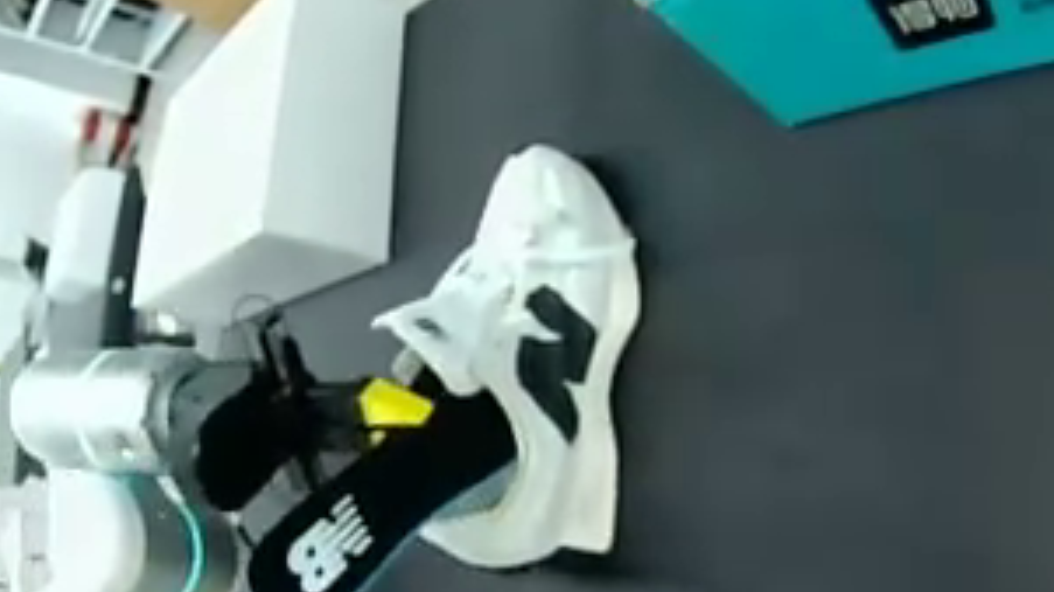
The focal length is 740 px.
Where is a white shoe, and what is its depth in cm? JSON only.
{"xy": [530, 324], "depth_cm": 45.4}
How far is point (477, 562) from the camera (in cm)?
44.1
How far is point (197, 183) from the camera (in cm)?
75.0
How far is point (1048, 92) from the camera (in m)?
0.295
